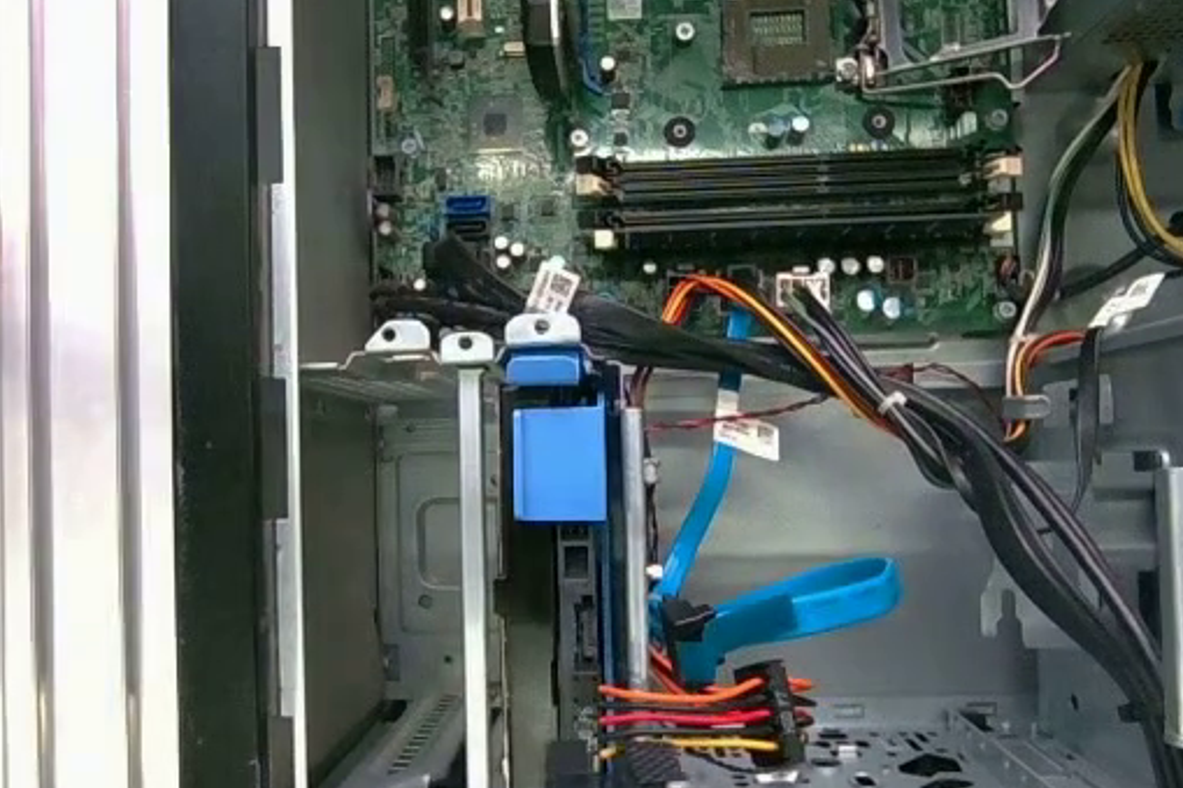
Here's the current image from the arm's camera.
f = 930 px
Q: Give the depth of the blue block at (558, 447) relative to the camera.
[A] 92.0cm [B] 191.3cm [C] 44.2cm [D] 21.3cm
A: D
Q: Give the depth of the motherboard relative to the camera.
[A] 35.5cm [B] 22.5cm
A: A
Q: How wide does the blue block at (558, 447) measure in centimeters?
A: 2.1cm.
